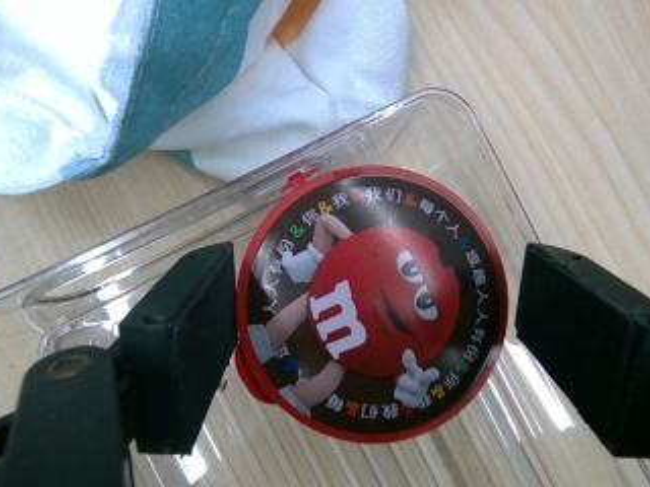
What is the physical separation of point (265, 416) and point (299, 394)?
99 millimetres

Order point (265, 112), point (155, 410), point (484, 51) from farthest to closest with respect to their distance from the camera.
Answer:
1. point (484, 51)
2. point (265, 112)
3. point (155, 410)

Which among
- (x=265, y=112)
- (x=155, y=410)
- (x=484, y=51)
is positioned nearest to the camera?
(x=155, y=410)

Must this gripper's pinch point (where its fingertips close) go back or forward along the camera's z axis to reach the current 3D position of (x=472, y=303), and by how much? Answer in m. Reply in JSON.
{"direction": "back", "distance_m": 0.027}

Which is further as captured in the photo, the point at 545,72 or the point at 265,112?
the point at 545,72

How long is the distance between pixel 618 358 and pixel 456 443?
0.13 metres

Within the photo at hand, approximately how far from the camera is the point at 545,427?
18.2cm

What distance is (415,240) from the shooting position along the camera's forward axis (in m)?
0.08

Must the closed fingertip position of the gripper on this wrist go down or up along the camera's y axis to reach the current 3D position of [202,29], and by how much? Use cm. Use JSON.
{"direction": "up", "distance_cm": 6.0}

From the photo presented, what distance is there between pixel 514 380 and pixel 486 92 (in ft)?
0.41

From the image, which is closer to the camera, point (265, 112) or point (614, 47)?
point (265, 112)

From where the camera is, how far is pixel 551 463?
18.1 centimetres

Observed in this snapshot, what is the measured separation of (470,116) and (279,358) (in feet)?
0.50

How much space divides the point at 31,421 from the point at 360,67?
14.8 centimetres

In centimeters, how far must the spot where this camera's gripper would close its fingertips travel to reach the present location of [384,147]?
9.0

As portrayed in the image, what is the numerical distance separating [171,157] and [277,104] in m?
0.05

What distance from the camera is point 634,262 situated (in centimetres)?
19.3

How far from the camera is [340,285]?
3.28 inches

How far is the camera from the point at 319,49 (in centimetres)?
16.6

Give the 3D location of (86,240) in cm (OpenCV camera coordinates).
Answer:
(-9.3, -0.1, 17.5)

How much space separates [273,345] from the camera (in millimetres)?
83

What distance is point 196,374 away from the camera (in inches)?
2.79

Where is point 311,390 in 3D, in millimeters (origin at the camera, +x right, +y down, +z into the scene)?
(-2, 28, 83)

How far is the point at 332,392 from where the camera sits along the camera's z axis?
8.3 cm

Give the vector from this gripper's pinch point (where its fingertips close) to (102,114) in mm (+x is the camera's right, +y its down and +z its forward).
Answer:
(-75, -43, 15)

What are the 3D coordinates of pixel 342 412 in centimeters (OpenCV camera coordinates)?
(0.3, 3.2, 8.3)

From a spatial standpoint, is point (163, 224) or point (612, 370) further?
point (163, 224)
